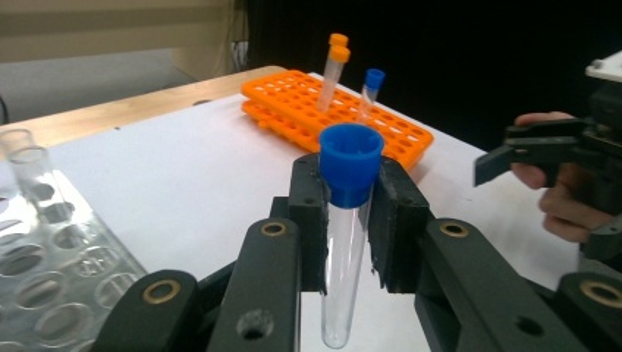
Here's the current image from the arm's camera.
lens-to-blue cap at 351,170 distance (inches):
3.5
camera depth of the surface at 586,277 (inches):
2.4
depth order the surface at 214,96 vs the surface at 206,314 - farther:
surface at 214,96
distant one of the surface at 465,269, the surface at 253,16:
surface at 253,16
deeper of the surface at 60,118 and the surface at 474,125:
surface at 474,125
